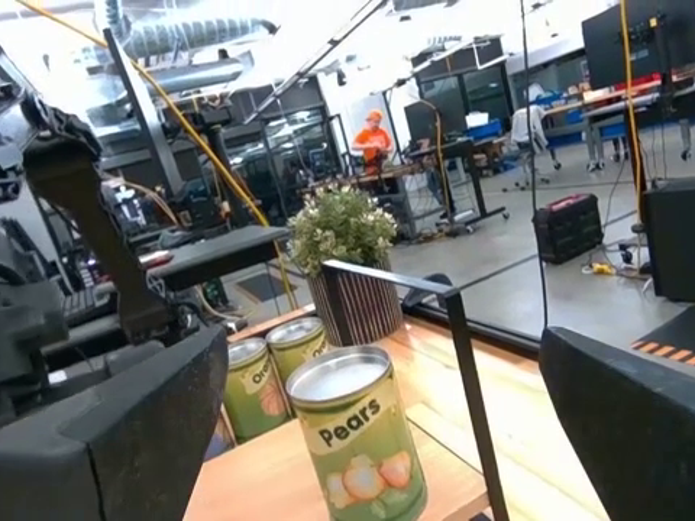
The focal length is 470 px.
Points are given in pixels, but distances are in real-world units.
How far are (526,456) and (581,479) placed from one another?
4.6 cm

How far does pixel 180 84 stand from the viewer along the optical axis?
459.7cm

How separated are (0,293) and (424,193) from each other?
4675 millimetres

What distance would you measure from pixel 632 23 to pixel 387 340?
274.5cm

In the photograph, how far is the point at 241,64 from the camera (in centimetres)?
469.6

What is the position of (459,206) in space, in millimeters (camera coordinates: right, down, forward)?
(1139, -551, 4777)

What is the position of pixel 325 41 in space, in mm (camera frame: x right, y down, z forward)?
(-228, -2211, 4723)

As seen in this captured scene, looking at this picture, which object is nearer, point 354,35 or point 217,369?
point 217,369

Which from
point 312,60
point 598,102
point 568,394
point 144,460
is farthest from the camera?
point 312,60

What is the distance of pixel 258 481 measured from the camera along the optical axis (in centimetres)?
37.4

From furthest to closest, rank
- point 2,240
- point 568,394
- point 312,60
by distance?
point 312,60
point 2,240
point 568,394

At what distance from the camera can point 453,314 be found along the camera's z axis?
10.61 inches

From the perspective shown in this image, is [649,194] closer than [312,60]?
Yes

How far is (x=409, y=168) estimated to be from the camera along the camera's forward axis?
14.696ft

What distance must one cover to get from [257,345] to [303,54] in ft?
15.73

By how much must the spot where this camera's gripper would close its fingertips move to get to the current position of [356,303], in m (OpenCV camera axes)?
(0.003, 0.043, 0.578)

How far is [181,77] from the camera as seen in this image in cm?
457.9

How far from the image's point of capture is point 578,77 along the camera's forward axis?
4403 millimetres

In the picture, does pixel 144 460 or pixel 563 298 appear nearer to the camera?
pixel 144 460

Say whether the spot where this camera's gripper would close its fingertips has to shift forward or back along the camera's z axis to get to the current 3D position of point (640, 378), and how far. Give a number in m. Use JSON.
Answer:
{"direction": "back", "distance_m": 0.032}

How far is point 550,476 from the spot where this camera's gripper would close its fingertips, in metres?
0.32

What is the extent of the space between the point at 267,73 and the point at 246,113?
1.494 feet

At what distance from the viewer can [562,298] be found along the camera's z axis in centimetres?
264.2

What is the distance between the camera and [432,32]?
186.59 inches

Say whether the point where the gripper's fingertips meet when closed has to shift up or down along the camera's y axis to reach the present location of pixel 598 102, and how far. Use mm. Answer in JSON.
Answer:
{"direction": "up", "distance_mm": 1015}

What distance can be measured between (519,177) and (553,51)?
121.6 cm

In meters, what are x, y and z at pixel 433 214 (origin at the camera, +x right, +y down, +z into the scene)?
(0.858, -0.454, 4.691)
